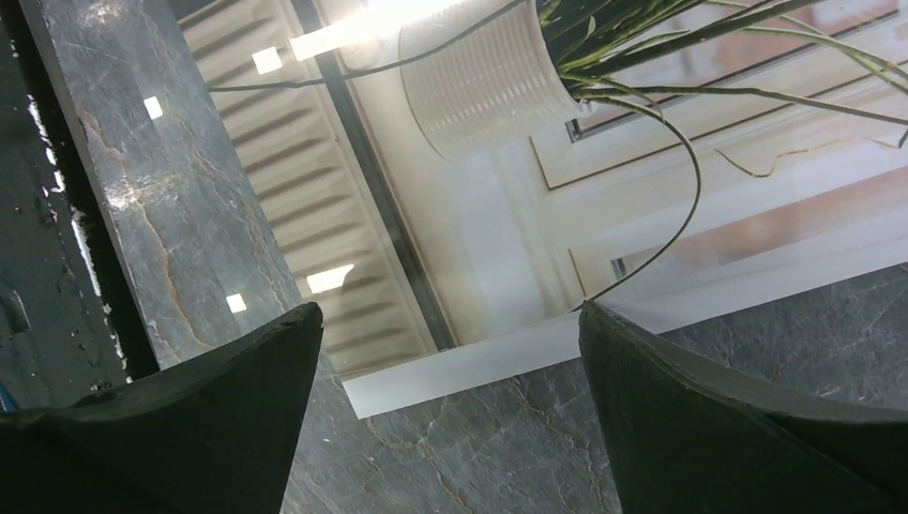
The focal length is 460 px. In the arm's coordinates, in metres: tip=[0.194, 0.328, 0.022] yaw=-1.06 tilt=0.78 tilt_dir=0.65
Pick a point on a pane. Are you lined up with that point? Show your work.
Pane: at (708, 63)
Spot straight below the gripper: (452, 305)
Offset right in the image ≈ 0.075 m
Offset up in the image ≈ 0.075 m
Image right, in the arm's axes = (cos(yaw), sin(yaw)) = (cos(-1.06), sin(-1.06)) = (0.489, -0.872)
Image up, in the arm's axes = (-sin(yaw), cos(yaw)) = (0.872, 0.489)
Move = offset right × image right + offset up × image up = 0.075 × (0.489, -0.872) + 0.075 × (0.872, 0.489) = (0.102, -0.029) m
Goal = tip + move = (0.194, 0.328) + (0.102, -0.029) = (0.296, 0.299) m
Distance to move = √(0.102² + (-0.029)²) = 0.106 m
Lined up (within 0.02 m)? 0.106 ≥ 0.02, so no
